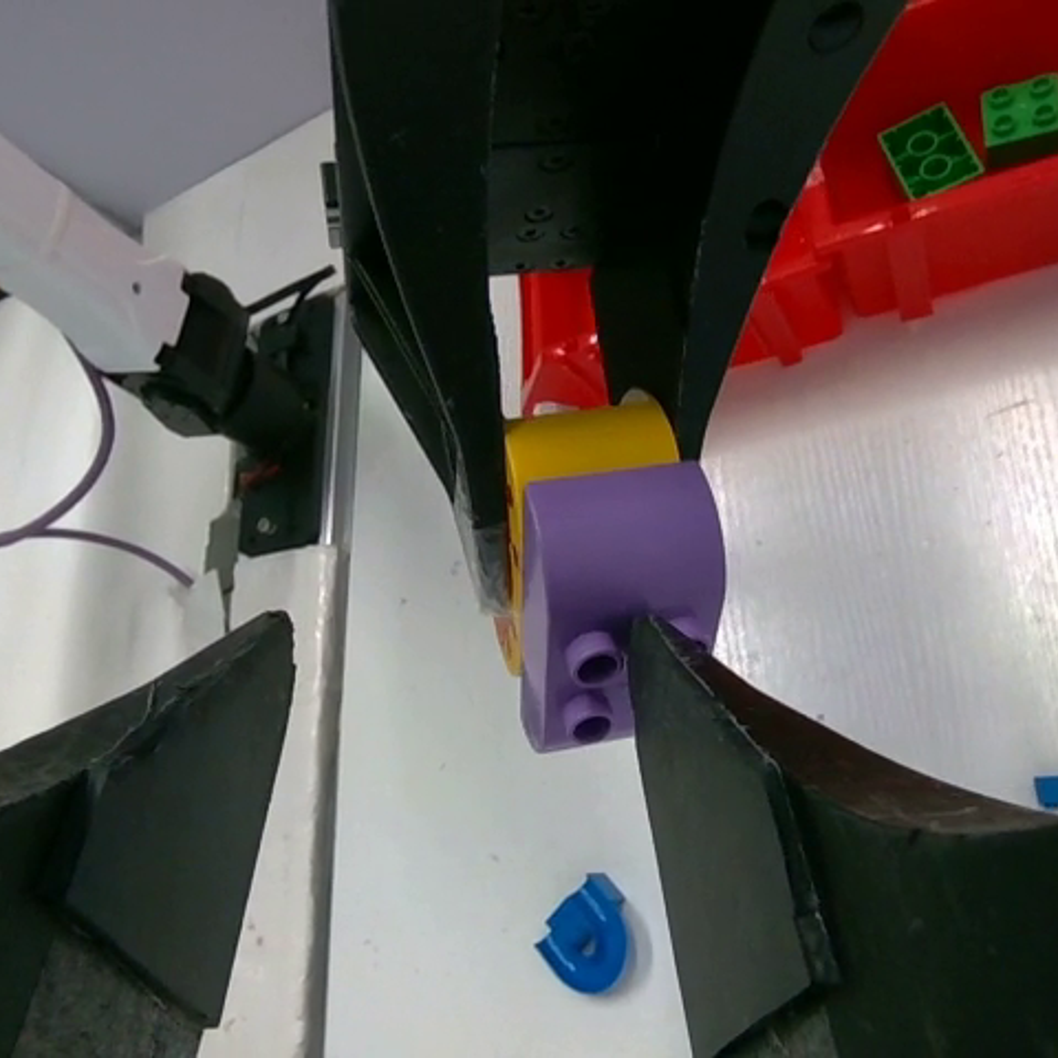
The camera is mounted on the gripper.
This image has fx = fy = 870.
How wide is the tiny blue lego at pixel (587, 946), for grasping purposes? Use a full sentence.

A grasp on the tiny blue lego at pixel (587, 946) requires a jaw opening of about 3.9 centimeters.

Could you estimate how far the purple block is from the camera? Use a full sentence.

Looking through the camera, the purple block is about 14.4 centimeters away.

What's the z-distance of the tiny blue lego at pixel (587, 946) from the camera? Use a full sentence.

The range from the camera to the tiny blue lego at pixel (587, 946) is 39.7 centimeters.

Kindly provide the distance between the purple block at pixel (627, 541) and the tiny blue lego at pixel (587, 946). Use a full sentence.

The purple block at pixel (627, 541) and the tiny blue lego at pixel (587, 946) sit about 31.9 centimeters from each other.

